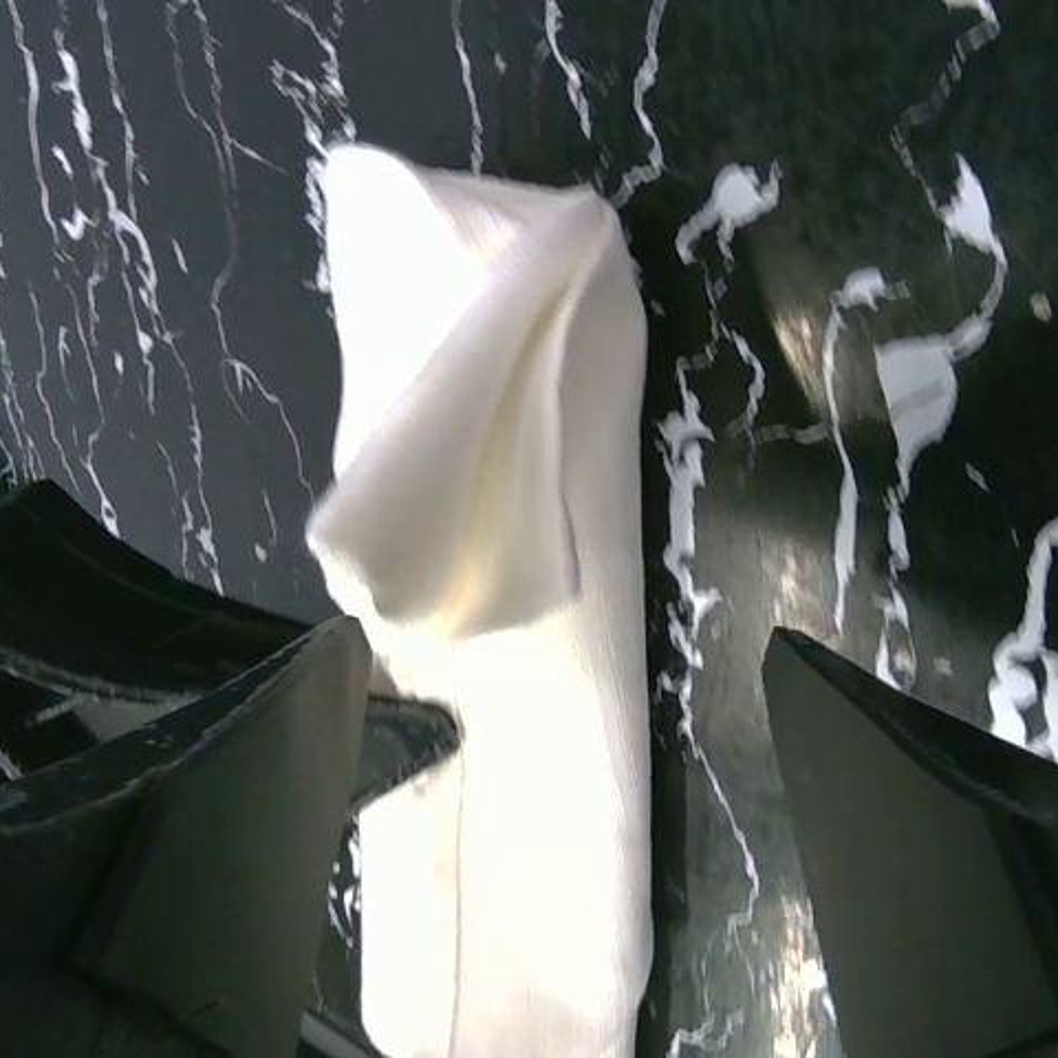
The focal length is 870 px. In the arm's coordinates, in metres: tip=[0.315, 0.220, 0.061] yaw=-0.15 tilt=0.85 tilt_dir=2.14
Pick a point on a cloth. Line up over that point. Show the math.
Cloth: at (477, 527)
Where the gripper would land: (695, 579)
Offset right in the image ≈ -0.023 m
Offset up in the image ≈ 0.018 m
Image right, in the arm's axes = (cos(yaw), sin(yaw)) = (cos(-0.15), sin(-0.15)) = (0.989, -0.149)
Image up, in the arm's axes = (-sin(yaw), cos(yaw)) = (0.149, 0.989)
Move = offset right × image right + offset up × image up = -0.023 × (0.989, -0.149) + 0.018 × (0.149, 0.989) = (-0.020, 0.021) m
Goal = tip + move = (0.315, 0.220) + (-0.020, 0.021) = (0.295, 0.241) m
Length of the move = √((-0.020)² + 0.021²) = 0.029 m
Already lined up (within 0.02 m)? 0.029 ≥ 0.02, so no
